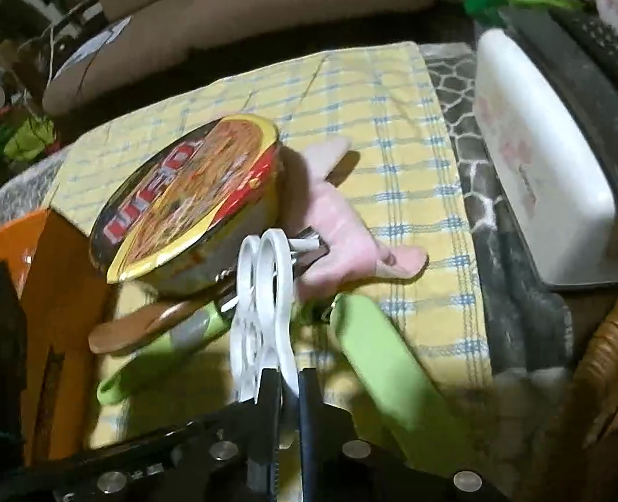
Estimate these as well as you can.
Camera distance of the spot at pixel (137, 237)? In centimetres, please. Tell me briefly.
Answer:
Somewhere near 21.3 cm.
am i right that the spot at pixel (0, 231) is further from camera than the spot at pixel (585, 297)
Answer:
Yes.
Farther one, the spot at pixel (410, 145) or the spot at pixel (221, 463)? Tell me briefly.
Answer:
Looks like the spot at pixel (410, 145).
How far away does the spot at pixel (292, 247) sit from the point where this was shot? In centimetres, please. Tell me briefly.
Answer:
Maybe 22.0 cm.
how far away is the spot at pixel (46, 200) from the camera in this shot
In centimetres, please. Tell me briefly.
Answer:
About 43.1 cm.
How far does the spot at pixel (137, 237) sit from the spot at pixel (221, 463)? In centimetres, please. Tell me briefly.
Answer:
They're about 17.7 cm apart.
